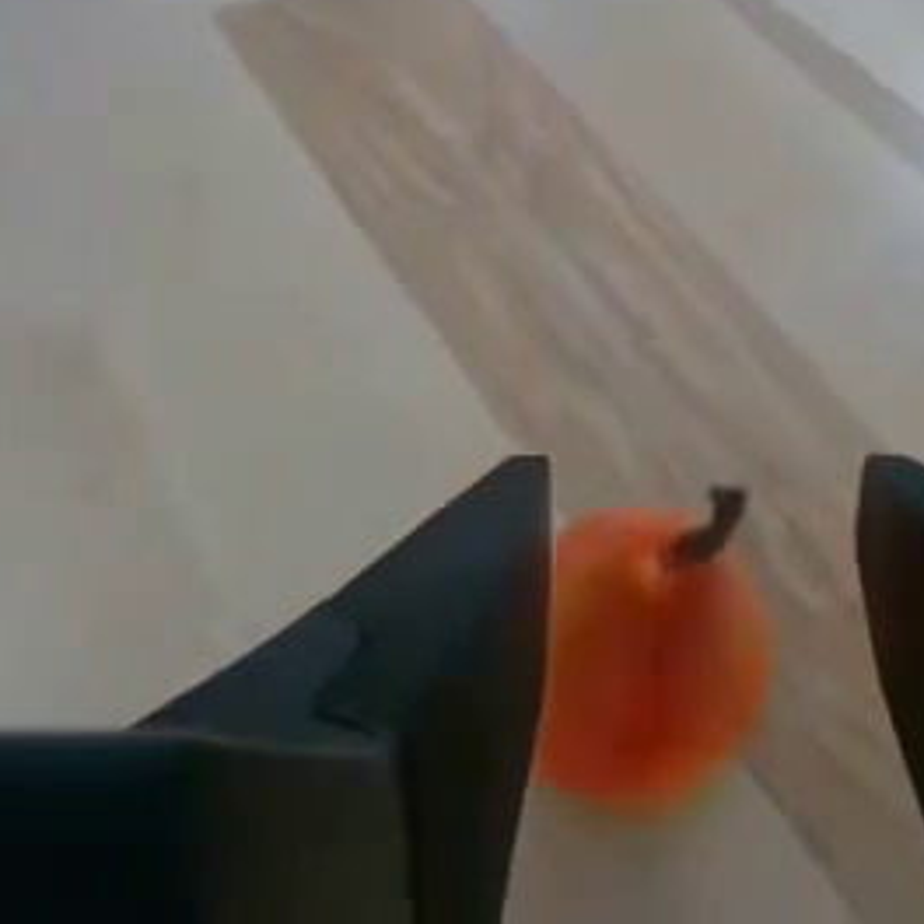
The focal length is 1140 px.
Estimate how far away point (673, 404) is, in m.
0.17
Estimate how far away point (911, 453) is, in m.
0.17
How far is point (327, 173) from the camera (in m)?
0.20
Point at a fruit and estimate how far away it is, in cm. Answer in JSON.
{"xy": [656, 687], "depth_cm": 11.9}
